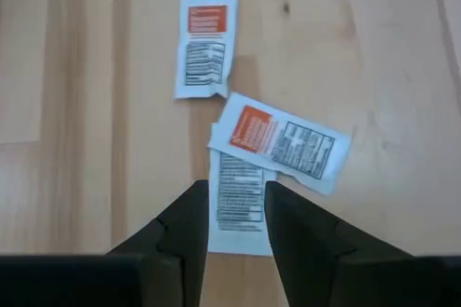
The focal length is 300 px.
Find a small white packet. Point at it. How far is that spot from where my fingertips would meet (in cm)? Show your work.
Where the fingertips would meet: at (239, 192), depth ≈ 10.9 cm
Small white packet: at (209, 7), depth ≈ 17.2 cm
Forward = object depth - fingertip depth = 17.2 - 10.9 = 6.3 cm
Right of the fingertips ≈ -1.1 cm
Down from the fingertips ≈ -9.4 cm
Total distance = √(forward² + right² + down²) = √(6.3² + (-1.1)² + (-9.4)²) = 11.4 cm
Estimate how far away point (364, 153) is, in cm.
14.4
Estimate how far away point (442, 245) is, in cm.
13.2
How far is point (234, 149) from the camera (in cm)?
15.5
